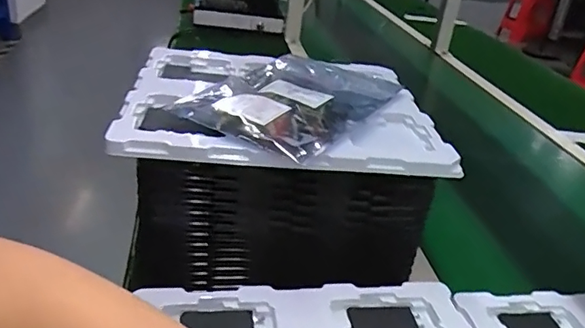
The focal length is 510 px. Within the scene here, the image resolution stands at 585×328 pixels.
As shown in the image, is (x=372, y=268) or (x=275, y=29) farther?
(x=275, y=29)

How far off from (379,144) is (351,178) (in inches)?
2.46

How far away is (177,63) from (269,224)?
0.257 m

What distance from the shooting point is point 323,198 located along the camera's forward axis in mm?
479

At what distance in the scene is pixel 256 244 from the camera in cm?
50.8

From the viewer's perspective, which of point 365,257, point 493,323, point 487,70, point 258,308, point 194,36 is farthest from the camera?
point 487,70

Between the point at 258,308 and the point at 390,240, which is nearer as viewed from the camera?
the point at 258,308

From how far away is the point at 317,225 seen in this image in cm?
50.0

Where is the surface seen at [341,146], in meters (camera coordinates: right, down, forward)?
(0.045, -0.017, 0.475)

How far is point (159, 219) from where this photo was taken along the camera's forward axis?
0.486 meters

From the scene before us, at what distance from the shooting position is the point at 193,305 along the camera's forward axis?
421mm

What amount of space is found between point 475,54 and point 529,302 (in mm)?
1389

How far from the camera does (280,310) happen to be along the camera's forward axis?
1.393 ft

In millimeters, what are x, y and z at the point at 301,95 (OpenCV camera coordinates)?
(9, -70, 523)

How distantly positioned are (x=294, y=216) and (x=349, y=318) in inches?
4.30

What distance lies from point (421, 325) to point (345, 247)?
111 millimetres

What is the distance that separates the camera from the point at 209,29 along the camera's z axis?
1.225 meters

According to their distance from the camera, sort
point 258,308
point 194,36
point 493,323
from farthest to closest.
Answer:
1. point 194,36
2. point 493,323
3. point 258,308

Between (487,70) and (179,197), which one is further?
(487,70)

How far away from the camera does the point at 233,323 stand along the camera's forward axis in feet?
1.367

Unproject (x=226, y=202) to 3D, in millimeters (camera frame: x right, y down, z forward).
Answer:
(-61, 36, 470)

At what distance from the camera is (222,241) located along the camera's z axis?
0.499m

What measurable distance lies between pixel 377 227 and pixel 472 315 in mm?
118
